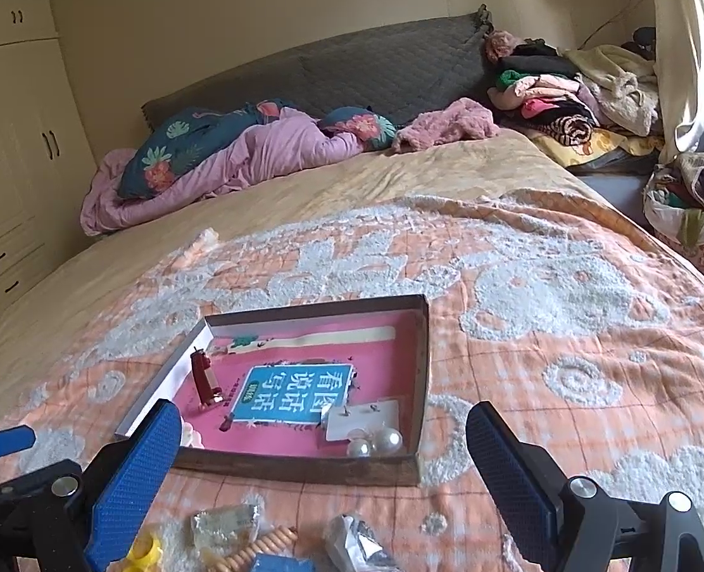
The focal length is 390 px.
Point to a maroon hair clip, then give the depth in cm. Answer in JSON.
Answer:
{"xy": [205, 383], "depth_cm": 37.9}

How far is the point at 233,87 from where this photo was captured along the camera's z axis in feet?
6.562

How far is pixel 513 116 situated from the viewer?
1.563 meters

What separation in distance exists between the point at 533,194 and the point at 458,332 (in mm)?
454

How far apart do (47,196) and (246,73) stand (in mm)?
1606

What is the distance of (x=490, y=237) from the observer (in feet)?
2.048

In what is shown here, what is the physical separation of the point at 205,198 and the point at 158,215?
223 millimetres

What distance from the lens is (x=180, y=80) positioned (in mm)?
2142

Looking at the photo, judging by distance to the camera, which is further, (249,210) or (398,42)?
(398,42)

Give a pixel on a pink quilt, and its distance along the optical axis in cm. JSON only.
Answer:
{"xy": [226, 158], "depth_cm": 151.9}

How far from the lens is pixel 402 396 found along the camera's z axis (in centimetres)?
34.0

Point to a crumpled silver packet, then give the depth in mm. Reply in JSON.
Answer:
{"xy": [368, 560], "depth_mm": 206}

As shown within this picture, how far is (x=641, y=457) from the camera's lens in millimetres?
221

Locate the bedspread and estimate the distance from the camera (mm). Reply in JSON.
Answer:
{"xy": [580, 361], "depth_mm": 327}

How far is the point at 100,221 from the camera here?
1523mm

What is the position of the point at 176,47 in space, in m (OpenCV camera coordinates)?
(-1.128, -1.605, 2.040)

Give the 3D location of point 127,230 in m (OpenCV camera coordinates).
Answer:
(-0.988, -0.255, 1.509)

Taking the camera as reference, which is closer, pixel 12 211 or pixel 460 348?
pixel 460 348

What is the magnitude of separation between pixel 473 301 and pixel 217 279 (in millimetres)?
475

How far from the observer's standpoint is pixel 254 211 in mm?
1167

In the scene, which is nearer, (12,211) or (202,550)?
(202,550)

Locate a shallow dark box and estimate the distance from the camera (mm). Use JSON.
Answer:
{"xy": [302, 465], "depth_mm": 275}
